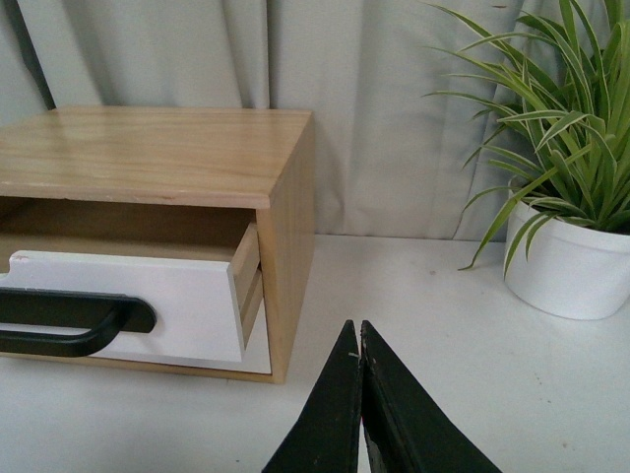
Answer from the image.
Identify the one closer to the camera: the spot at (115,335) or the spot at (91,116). spot at (115,335)
